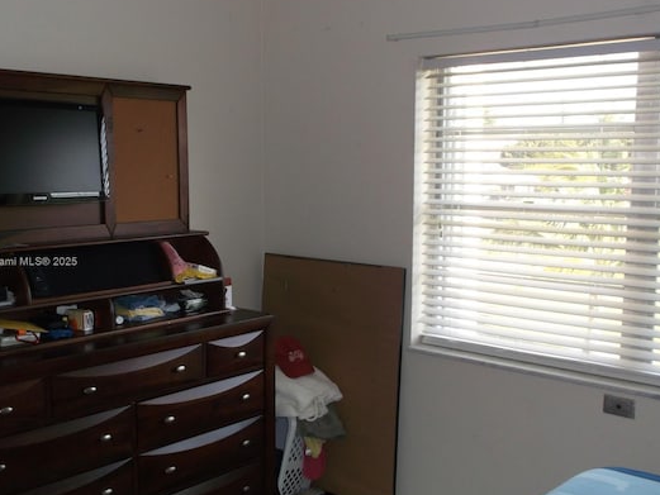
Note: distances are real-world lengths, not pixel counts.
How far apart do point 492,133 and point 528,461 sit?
4.38 feet

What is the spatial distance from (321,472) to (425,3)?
2.13m

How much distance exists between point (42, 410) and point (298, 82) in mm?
1965

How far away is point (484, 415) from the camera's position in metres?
3.04

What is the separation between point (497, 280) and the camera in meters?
3.02

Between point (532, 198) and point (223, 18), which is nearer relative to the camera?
point (532, 198)

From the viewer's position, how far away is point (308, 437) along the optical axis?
3.26 meters

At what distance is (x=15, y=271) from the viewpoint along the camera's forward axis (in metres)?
2.45

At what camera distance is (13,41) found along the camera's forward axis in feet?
8.78

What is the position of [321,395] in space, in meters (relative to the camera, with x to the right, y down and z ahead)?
(-0.04, 0.66, 3.22)

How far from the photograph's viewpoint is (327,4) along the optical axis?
3396mm

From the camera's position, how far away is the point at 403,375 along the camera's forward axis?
326 centimetres

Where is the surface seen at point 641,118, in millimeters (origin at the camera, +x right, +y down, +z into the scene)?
(1122, -465, 2650)

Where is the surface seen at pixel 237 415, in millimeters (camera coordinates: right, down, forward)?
(-369, 671, 2886)

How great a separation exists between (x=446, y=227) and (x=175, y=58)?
142cm

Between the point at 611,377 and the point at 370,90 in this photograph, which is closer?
the point at 611,377

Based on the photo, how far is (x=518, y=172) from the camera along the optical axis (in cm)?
294

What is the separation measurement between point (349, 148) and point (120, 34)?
1.10 m

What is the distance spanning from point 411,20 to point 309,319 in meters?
1.44

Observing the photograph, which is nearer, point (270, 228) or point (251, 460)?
point (251, 460)

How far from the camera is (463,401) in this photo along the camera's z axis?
3098 millimetres
